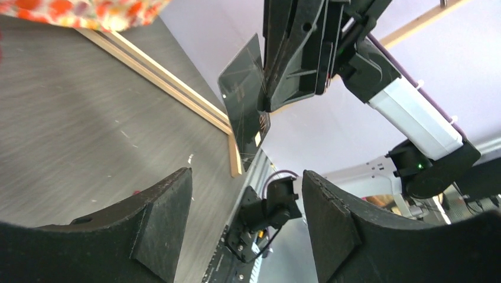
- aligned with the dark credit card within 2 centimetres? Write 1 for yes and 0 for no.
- 0
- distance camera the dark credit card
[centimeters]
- approx. 15.1 centimetres
